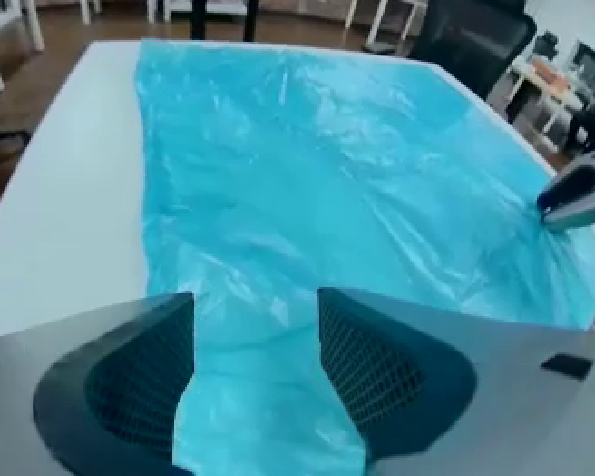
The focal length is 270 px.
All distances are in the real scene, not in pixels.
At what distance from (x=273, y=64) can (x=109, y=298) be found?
402 millimetres

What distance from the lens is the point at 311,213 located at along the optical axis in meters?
0.241

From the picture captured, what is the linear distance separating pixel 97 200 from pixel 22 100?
1.979 metres

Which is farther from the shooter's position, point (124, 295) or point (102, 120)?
point (102, 120)

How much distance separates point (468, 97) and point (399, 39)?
4246 millimetres

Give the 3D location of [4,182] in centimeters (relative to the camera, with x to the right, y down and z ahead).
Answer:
(-134.5, -15.2, 83.6)

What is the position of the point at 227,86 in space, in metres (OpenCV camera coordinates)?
(-0.090, -0.198, 0.314)

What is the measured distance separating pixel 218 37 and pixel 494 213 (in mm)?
2799

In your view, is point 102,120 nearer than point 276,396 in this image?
No

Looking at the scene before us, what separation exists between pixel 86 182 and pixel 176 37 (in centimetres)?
268.7

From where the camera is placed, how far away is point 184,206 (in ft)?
0.684

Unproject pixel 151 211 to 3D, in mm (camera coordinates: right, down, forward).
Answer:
(-113, -16, 196)

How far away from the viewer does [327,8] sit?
3026 mm

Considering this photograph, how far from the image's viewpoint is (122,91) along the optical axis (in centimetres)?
26.2

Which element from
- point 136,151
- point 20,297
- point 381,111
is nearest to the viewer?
point 20,297

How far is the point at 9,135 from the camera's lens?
0.863 m

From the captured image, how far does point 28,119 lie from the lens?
1.039 meters

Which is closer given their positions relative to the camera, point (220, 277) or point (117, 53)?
point (220, 277)

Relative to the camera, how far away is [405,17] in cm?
341.3

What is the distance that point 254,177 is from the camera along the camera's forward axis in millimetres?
246

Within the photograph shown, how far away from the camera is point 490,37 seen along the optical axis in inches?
35.13

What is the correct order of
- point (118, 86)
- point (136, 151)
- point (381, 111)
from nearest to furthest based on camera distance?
point (136, 151) → point (118, 86) → point (381, 111)

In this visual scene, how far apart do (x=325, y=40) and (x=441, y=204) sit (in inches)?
128.05
